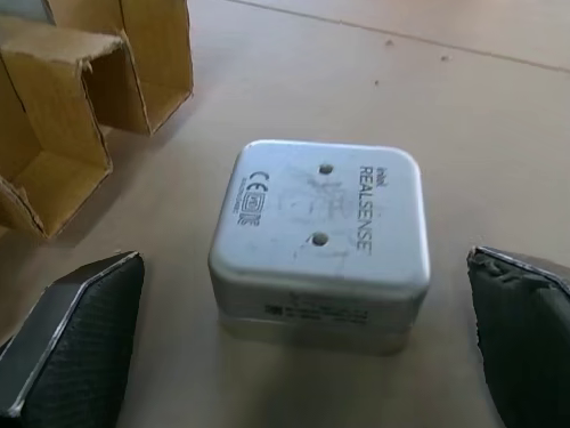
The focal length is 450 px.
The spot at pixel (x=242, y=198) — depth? 9.1 centimetres
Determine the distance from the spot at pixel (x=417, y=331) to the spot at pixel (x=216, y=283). 4.6 centimetres
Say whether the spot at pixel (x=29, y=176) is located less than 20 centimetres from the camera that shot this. yes
